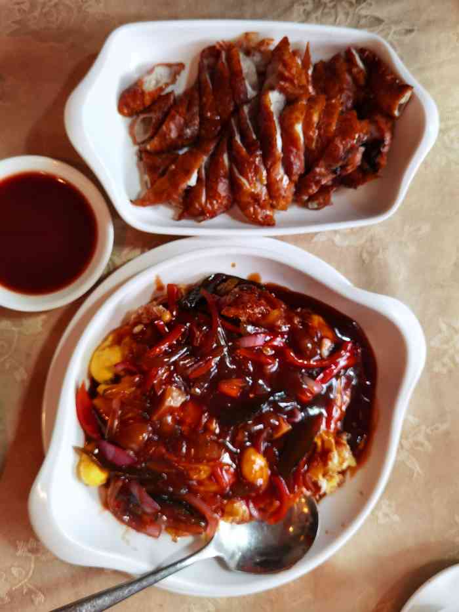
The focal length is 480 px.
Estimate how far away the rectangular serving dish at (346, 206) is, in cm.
32.8
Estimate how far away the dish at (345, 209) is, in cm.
32.8
